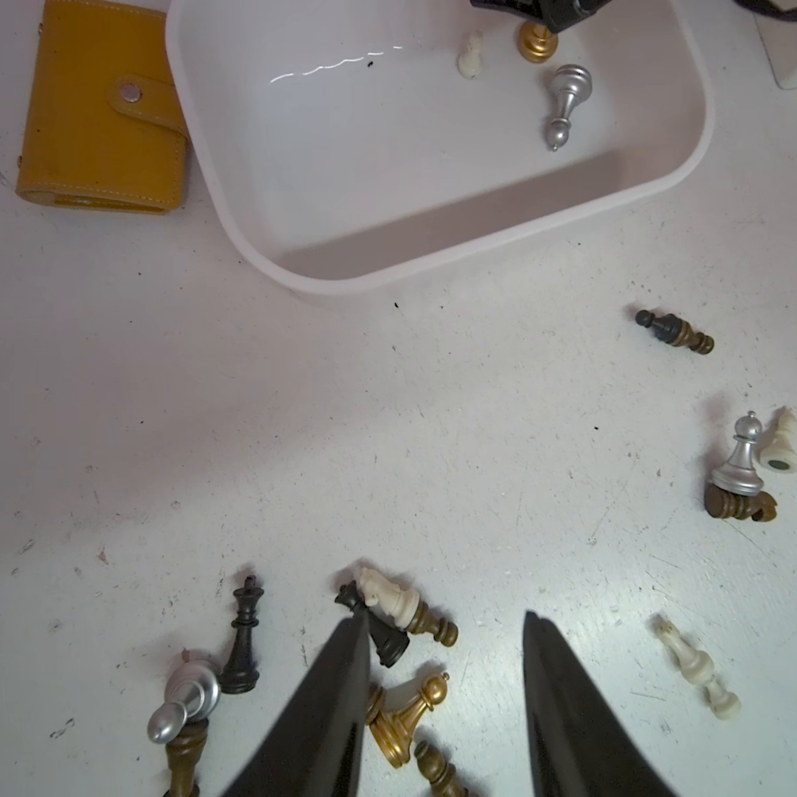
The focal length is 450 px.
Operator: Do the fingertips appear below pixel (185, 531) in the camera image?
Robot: yes
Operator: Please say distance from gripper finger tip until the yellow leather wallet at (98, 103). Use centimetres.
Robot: 29.6 centimetres
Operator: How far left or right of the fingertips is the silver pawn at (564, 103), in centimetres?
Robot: right by 7.7 centimetres
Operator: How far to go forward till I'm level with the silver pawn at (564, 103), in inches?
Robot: 10.3 inches
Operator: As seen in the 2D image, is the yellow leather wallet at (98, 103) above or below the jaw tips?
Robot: above
